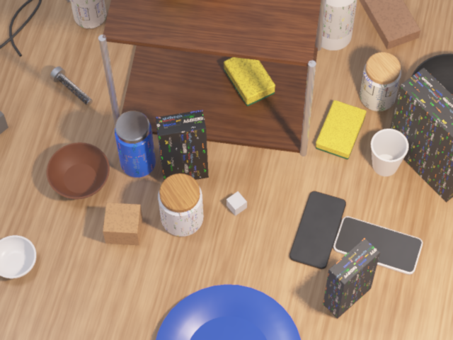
Would the bowl at (78, 171) be more than 1 m from the camera in this shot?
=> Yes.
What's the depth to the box at (122, 224)?
=> 2.22 m.
How far is it from the box at (122, 224) over to the cube at (236, 203)?
=> 0.21 m.
Depth estimate for the point at (288, 18), please.
=> 2.10 m.
Could you check if the phone at (318, 229) is closer to the camera than 3 m?
=> Yes.
